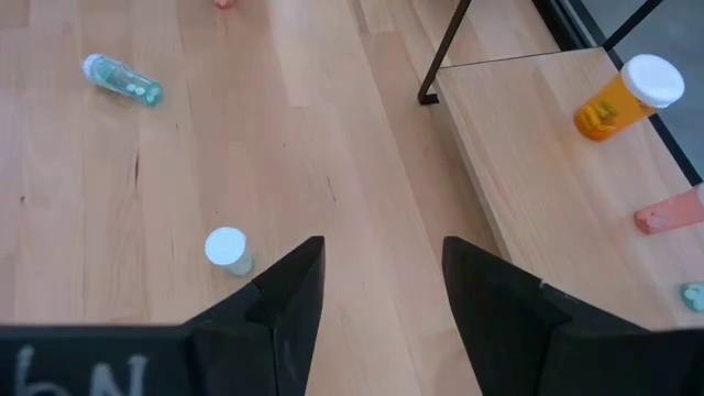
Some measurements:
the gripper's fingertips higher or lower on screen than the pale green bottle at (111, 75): lower
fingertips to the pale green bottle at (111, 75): 34 centimetres
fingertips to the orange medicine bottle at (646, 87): 28 centimetres
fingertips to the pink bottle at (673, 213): 29 centimetres
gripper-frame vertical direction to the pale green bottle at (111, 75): up
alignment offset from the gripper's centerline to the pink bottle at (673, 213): right by 24 centimetres and down by 5 centimetres
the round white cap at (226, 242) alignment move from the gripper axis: left by 10 centimetres and down by 6 centimetres
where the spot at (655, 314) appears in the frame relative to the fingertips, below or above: below
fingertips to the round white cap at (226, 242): 16 centimetres
